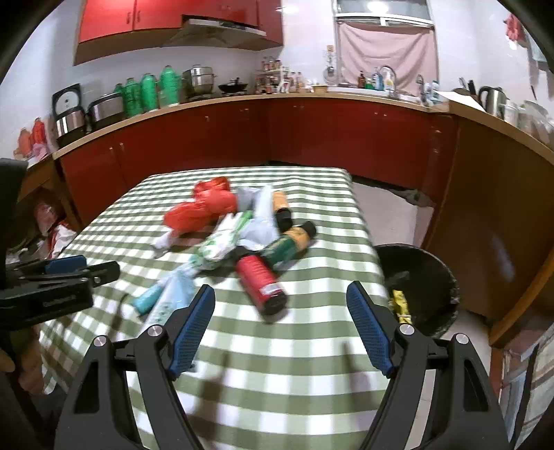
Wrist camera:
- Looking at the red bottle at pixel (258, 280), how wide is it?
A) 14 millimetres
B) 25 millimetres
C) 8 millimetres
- B)
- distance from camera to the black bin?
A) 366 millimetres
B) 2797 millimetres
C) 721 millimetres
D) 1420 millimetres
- A)
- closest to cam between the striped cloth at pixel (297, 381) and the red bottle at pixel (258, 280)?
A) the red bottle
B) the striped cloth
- B)
